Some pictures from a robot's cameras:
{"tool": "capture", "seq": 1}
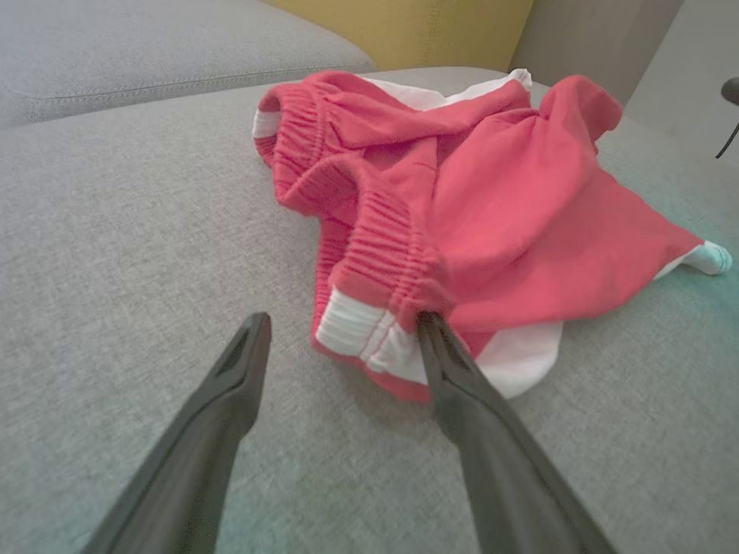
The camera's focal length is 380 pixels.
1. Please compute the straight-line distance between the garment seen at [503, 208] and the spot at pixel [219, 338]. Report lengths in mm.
129 millimeters.
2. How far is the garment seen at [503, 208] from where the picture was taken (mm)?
170 millimeters.
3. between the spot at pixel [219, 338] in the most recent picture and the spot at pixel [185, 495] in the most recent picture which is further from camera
The spot at pixel [219, 338] in the most recent picture.
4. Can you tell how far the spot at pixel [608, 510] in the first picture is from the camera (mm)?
114 millimeters.
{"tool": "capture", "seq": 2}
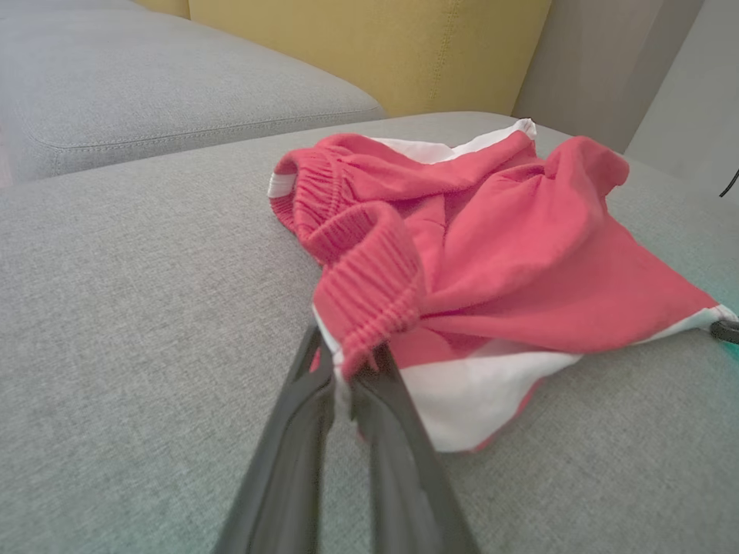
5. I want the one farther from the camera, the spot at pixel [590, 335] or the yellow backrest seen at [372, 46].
The yellow backrest seen at [372, 46].
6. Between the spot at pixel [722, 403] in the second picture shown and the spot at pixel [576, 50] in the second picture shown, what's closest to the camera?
The spot at pixel [722, 403] in the second picture shown.
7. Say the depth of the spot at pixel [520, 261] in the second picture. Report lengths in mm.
169 millimeters.
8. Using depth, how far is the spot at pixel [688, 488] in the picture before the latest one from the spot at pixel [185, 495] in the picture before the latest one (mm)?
158 millimeters.
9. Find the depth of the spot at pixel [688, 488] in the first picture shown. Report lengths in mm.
126 millimeters.
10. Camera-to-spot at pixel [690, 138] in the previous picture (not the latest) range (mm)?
877 millimeters.
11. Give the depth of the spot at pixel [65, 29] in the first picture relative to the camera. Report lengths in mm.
456 millimeters.
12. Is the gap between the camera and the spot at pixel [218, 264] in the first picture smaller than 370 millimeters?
Yes.
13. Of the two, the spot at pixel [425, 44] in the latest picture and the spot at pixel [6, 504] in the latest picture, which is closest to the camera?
The spot at pixel [6, 504] in the latest picture.
